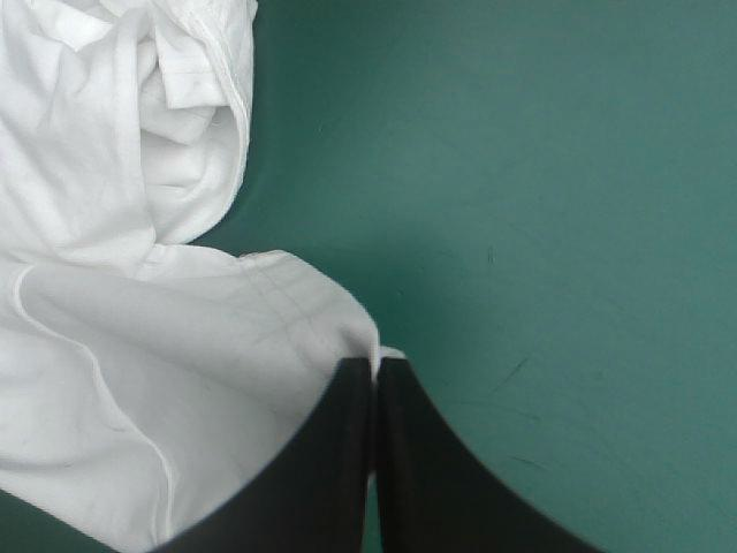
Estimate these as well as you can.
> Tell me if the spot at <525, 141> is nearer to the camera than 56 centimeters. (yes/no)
Yes.
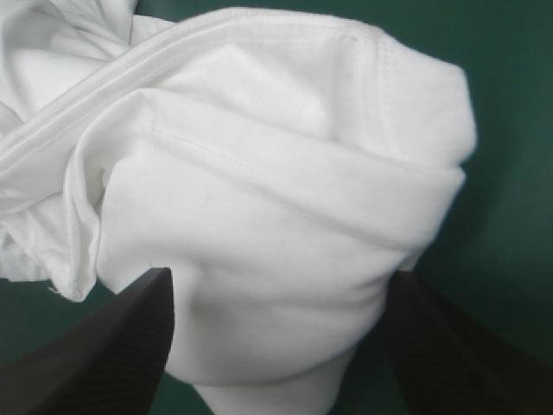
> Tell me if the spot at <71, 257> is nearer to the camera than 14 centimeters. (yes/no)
No.
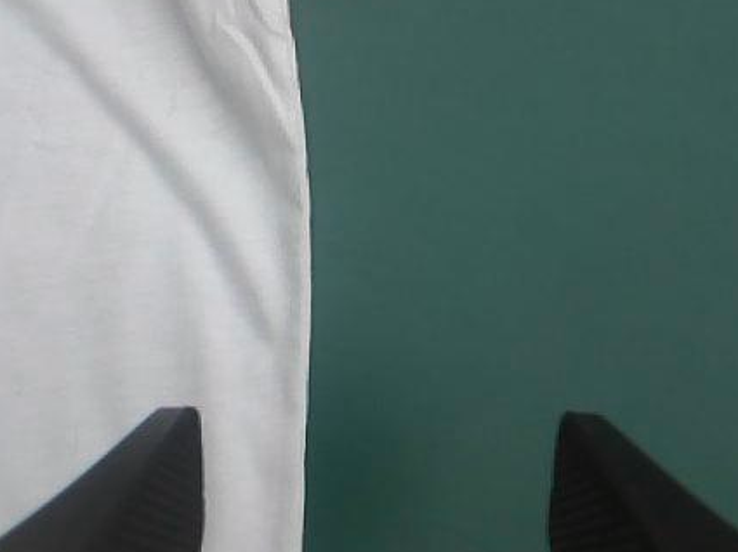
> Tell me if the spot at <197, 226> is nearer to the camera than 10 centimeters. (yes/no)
No.
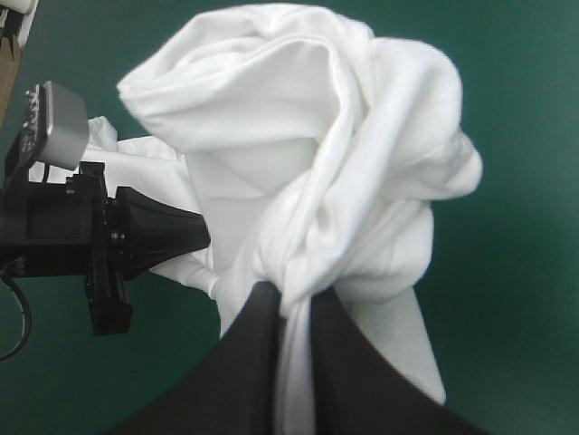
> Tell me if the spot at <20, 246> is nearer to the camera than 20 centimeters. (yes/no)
No.
